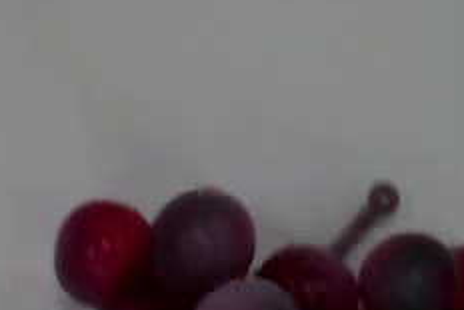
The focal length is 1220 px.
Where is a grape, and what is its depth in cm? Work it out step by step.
Position in the image: (105, 239)
Edge pixels: (103, 201), (103, 305)
Size in pixels = 305 - 201 = 104 px
Real size ≈ 1.8 cm
Depth = focal length * real size / size in pixels = 1220 * 1.8 / 104 = 21.1 cm
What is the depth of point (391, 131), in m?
0.263
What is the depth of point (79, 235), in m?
0.218
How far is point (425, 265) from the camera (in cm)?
21.7
